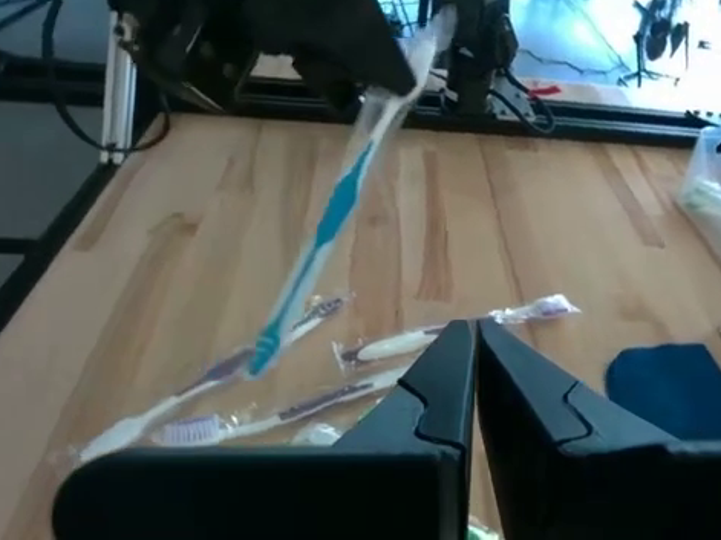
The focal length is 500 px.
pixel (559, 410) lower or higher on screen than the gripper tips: lower
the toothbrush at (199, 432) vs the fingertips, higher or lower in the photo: lower
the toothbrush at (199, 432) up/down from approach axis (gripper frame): down by 14.4 centimeters
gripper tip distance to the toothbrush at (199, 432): 25.4 centimeters
